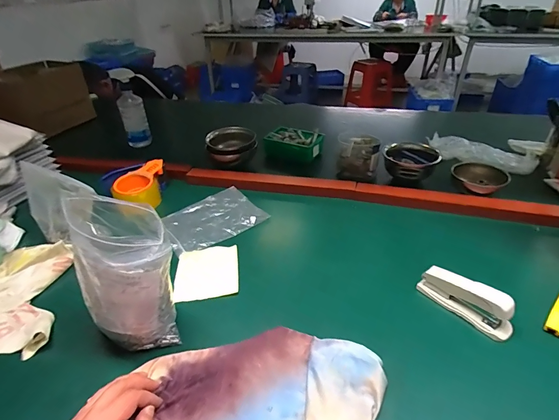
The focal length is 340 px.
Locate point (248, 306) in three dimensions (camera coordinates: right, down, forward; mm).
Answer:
(-47, 146, 508)

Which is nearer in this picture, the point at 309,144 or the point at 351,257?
the point at 351,257

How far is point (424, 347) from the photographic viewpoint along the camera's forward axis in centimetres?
50.6

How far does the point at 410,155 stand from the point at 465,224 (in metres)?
0.214

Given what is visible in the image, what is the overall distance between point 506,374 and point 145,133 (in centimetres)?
98.1

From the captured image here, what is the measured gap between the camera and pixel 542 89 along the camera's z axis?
2137mm

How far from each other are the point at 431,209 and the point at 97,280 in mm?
583

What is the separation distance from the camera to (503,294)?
43.6cm

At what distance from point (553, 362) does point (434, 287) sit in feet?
0.527

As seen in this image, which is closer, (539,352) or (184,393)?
(184,393)

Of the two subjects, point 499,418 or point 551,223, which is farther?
point 551,223

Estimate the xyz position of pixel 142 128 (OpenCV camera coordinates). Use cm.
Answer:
(-39.3, -23.4, 96.9)

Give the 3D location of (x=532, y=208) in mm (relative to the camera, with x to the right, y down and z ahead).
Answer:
(485, -2, 646)

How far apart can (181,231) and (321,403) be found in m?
0.406

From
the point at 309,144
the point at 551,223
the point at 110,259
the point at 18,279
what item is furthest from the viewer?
the point at 309,144

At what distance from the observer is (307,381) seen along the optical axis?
0.401 metres

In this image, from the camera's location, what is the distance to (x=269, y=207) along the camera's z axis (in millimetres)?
723

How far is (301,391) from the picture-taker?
15.48 inches

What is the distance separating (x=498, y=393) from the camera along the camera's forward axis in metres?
0.451

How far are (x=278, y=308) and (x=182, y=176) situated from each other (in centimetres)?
43.9

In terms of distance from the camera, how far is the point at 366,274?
560 mm

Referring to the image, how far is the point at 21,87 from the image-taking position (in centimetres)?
80.5

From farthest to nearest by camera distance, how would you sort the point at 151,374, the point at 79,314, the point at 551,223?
1. the point at 551,223
2. the point at 79,314
3. the point at 151,374
